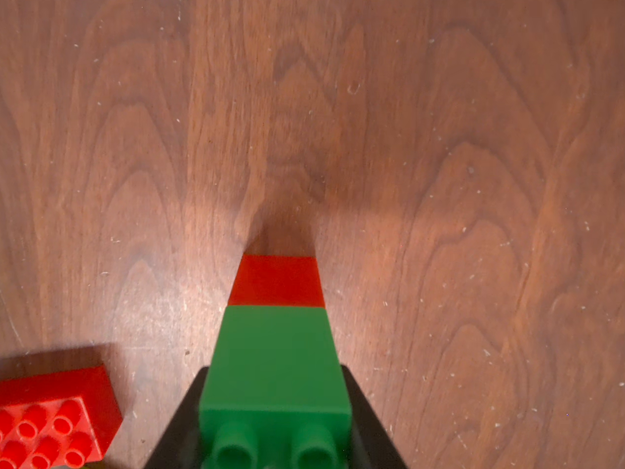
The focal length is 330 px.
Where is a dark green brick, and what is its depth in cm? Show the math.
Pixel: (273, 401)
Edges: (200, 402), (349, 402)
Span in the image = 349 − 200 = 149 px
True span ≈ 3.0 cm
Depth = focal length × true span ÷ span in the image = 330 × 3.0 ÷ 149 = 6.6 cm
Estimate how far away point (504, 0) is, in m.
0.123
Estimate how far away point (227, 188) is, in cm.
13.8
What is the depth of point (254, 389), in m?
0.069
